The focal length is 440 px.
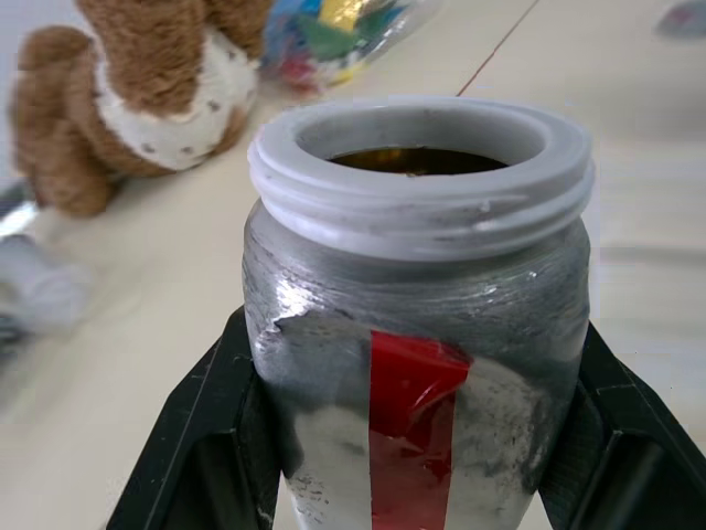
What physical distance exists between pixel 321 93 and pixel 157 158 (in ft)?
0.544

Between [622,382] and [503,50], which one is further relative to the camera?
[503,50]

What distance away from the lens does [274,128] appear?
6.3 cm

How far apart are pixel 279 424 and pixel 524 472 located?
0.037m

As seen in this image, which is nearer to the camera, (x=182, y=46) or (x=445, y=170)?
(x=445, y=170)

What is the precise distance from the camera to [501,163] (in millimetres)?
66

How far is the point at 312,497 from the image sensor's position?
0.072 m

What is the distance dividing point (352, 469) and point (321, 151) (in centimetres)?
4.7

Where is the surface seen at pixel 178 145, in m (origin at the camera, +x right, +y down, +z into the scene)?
(-0.134, -0.093, 0.335)

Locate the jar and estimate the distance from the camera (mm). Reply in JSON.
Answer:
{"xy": [419, 331], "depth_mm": 53}

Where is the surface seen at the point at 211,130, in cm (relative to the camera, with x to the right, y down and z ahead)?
(-11.0, -10.5, 33.9)

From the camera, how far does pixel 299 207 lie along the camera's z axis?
0.174 ft

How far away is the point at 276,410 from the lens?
65 millimetres

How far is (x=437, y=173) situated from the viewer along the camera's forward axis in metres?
0.071

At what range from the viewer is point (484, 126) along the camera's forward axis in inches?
2.58

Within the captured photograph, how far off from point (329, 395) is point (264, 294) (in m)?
0.016

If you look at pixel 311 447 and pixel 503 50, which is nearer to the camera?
pixel 311 447

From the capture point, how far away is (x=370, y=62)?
0.431m
